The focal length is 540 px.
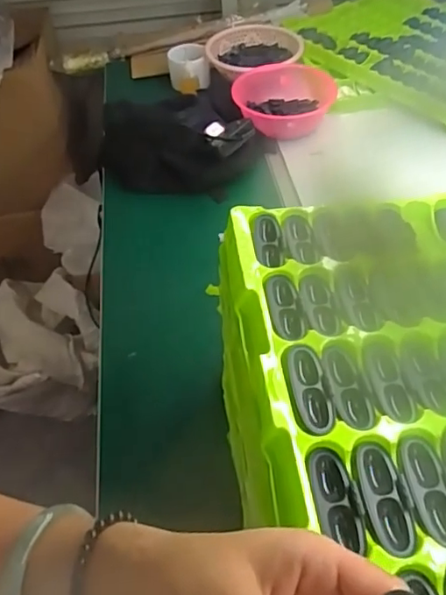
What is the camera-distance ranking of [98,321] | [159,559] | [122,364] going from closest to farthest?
1. [159,559]
2. [122,364]
3. [98,321]

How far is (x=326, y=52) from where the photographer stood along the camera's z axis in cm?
107.1

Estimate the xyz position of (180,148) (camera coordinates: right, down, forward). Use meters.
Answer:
(-0.069, -0.246, 0.877)

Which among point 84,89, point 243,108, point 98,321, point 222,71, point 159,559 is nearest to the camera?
point 159,559

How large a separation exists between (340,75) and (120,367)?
2.363ft

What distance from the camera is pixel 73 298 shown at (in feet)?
4.22

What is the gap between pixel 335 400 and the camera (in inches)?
15.03

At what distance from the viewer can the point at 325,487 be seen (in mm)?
354

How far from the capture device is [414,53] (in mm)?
1063

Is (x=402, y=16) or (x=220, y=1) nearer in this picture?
(x=402, y=16)

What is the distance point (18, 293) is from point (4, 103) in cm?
45.9

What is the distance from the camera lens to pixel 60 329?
1.36 m

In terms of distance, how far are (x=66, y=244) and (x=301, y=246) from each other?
2.992ft

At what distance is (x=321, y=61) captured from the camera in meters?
1.06

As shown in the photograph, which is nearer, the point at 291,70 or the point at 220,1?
the point at 291,70

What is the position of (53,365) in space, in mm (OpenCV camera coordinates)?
(-387, 152, 1299)

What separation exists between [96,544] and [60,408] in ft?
3.96

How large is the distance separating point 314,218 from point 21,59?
41.08 inches

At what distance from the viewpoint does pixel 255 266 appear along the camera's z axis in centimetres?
45.5

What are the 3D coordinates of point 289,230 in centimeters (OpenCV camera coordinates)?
(6.2, -6.3, 49.5)

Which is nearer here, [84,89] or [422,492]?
[422,492]

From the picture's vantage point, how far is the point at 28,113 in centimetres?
122.4

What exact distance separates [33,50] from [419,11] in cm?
90.8
